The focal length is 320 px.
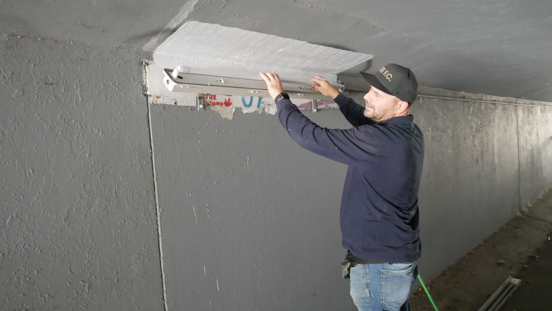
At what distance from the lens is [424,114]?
295 cm

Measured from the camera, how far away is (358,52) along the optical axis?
6.13 ft

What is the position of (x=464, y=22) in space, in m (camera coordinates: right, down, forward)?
(0.96, -0.68, 1.61)

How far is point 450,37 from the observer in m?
1.84

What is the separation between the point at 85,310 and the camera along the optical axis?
1.19 meters

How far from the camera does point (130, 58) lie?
1.29 meters

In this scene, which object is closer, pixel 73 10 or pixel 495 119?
pixel 73 10

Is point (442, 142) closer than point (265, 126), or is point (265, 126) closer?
point (265, 126)

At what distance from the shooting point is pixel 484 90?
144 inches

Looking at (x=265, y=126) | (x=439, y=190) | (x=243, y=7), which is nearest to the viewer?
(x=243, y=7)

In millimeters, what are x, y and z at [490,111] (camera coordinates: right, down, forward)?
(2774, -570, 4074)

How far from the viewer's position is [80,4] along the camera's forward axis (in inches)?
38.1

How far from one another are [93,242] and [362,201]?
1127mm

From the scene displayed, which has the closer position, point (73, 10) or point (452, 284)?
point (73, 10)

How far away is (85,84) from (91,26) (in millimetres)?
218

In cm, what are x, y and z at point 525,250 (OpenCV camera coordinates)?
(308, 117, 389)

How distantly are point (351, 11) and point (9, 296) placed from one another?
1.67m

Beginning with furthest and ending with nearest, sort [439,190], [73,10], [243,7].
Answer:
[439,190] > [243,7] > [73,10]

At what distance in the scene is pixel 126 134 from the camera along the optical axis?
128 cm

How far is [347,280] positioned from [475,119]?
2753mm

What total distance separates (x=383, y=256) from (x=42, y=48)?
1572mm

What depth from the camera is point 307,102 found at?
1.98 metres

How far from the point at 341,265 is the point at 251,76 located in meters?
1.49
